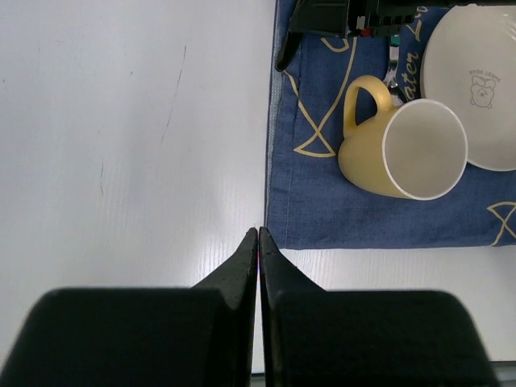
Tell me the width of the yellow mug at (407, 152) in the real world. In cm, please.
11.3 cm
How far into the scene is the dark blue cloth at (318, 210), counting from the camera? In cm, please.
33.3 cm
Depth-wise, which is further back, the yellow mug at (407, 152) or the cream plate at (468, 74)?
The cream plate
